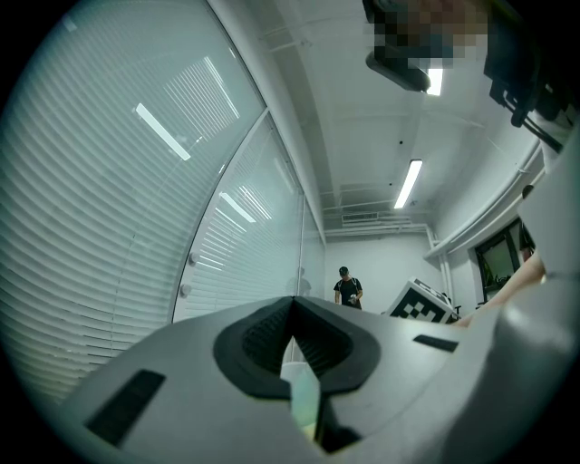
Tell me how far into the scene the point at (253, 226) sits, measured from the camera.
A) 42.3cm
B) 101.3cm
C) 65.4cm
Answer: C)
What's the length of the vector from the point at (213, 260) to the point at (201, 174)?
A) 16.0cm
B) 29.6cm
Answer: B)
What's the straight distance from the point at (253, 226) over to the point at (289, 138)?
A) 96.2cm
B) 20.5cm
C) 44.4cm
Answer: A)
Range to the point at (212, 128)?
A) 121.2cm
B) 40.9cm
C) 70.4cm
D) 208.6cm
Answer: B)
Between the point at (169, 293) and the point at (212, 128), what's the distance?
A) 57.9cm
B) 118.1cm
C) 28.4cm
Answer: A)
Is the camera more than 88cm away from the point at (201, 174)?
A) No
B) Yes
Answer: A)
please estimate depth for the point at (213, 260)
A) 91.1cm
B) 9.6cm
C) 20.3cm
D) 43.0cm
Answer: D)
